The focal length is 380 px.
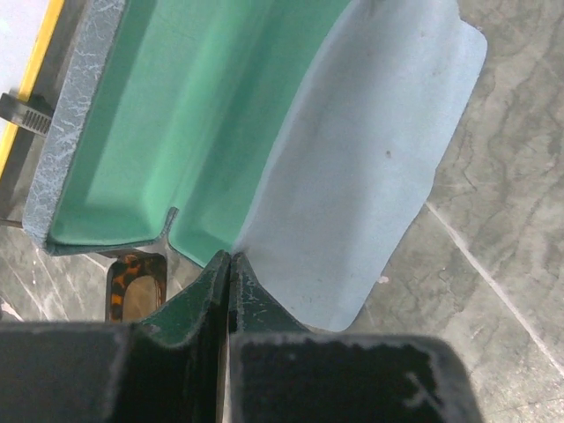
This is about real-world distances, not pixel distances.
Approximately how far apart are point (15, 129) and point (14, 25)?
0.056 metres

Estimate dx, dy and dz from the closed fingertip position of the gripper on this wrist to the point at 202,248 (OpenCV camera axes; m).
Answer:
(-0.020, 0.000, 0.036)

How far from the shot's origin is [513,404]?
0.507ft

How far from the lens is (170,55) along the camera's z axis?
0.152 meters

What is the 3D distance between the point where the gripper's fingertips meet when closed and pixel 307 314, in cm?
4.7

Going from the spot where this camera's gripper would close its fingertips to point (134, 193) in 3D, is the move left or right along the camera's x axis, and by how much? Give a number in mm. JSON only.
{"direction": "left", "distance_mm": 49}

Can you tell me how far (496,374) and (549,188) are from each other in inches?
2.93

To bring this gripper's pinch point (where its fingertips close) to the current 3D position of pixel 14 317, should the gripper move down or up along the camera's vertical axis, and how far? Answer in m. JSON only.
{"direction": "down", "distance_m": 0.056}

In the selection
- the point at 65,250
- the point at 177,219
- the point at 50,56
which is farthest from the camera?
the point at 50,56

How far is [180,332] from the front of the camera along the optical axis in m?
0.072

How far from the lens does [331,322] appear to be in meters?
0.172

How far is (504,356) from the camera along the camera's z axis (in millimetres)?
155

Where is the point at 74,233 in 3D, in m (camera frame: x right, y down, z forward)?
(-0.079, 0.009, 0.138)

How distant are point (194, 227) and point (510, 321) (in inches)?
5.52

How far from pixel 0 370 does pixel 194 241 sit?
0.157 metres

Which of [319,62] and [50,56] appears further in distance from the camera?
[50,56]

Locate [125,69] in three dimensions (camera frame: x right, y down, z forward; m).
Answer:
(-0.057, -0.052, 0.135)

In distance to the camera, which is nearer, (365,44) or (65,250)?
(65,250)

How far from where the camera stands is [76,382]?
30 millimetres

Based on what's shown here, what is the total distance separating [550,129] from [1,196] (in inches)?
12.27

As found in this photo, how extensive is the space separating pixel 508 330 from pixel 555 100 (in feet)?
0.290

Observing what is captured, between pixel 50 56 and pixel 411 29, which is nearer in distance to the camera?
pixel 411 29

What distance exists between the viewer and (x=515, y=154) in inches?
6.00

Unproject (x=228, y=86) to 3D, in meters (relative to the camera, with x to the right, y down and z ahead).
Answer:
(-0.024, -0.056, 0.169)

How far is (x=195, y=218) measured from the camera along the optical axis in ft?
0.612

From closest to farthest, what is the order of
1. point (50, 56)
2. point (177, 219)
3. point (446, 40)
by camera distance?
1. point (446, 40)
2. point (177, 219)
3. point (50, 56)

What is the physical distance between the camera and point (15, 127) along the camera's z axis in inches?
8.16
